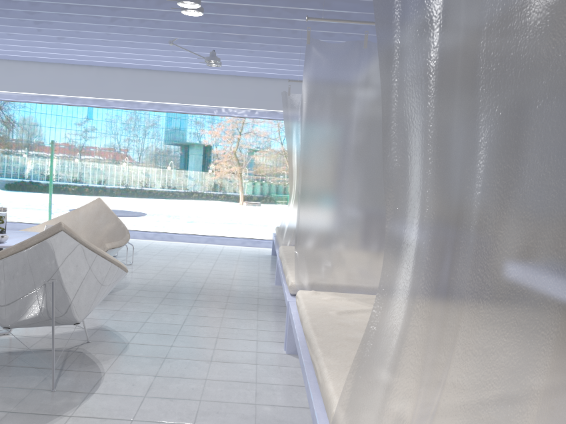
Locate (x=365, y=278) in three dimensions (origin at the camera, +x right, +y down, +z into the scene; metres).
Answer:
(0.49, 0.40, 3.57)

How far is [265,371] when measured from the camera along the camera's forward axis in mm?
3148

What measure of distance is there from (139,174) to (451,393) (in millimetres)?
9346

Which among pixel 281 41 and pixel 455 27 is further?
pixel 281 41

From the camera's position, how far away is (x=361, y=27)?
18.4 feet

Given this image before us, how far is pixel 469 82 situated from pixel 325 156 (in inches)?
85.9

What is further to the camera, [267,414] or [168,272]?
[168,272]

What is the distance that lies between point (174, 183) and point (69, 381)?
24.9ft

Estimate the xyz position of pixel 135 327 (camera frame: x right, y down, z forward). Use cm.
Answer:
(-95, 75, 379)

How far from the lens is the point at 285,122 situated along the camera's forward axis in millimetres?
5684

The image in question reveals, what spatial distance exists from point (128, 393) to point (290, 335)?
110 centimetres

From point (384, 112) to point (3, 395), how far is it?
84.0 inches

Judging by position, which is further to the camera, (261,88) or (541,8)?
(261,88)

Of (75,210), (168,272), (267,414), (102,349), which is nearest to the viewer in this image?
(267,414)

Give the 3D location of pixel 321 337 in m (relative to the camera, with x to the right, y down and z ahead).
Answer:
(0.15, 0.50, 2.39)

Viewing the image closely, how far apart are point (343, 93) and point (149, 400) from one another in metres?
1.99

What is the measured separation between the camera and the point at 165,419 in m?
2.43

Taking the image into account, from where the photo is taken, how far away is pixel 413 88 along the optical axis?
128cm

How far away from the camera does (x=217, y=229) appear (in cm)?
1027

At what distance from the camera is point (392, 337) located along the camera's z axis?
1.31m

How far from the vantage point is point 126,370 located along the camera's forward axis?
9.78 feet

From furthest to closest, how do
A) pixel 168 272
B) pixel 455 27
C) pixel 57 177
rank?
pixel 57 177, pixel 168 272, pixel 455 27

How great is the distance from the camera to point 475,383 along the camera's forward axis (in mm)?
1332
